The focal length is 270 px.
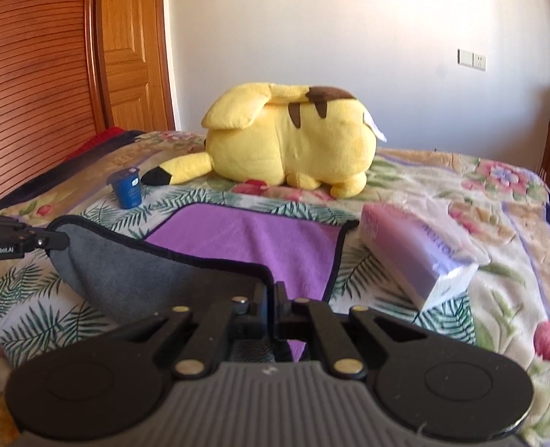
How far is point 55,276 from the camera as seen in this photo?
29.5cm

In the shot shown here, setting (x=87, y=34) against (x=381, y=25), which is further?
(x=381, y=25)

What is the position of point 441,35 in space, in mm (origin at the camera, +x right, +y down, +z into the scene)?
(844, -946, 919)

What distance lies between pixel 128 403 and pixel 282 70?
160.2 centimetres

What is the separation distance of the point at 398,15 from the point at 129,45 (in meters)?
1.529

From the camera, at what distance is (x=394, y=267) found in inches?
11.37

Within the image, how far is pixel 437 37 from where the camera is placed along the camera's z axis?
3.066 ft

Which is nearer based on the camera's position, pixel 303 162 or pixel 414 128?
pixel 303 162

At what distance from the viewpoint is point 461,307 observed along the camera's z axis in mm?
247

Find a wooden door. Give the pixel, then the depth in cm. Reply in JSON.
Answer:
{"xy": [131, 58], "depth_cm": 124.1}

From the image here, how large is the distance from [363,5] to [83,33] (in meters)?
1.277

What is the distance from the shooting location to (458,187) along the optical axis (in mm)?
538

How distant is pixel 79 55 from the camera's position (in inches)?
23.14

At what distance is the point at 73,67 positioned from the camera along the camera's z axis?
23.02 inches

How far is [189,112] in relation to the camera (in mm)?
1729

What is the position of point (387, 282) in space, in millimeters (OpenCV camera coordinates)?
(131, 68, 291)

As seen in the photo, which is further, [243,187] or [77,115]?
[77,115]

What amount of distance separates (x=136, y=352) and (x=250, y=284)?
9.1 cm
